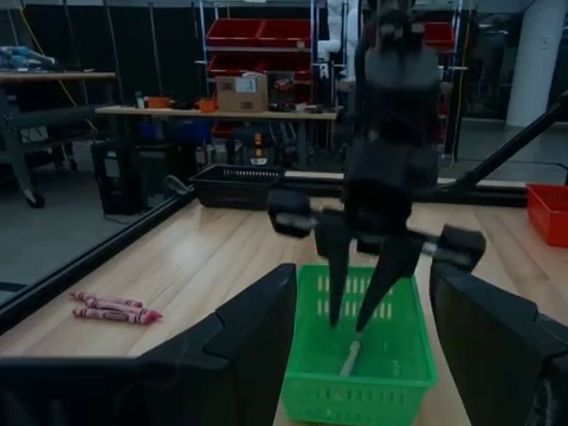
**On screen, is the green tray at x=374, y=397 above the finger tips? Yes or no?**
no

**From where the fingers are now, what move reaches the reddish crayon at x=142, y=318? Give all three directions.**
left 203 millimeters / down 168 millimeters / forward 222 millimeters

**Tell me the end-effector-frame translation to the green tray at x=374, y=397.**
right 14 millimeters / down 139 millimeters / forward 97 millimeters

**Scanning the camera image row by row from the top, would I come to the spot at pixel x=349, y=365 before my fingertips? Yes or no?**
no

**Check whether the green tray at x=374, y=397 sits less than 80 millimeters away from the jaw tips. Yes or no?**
no

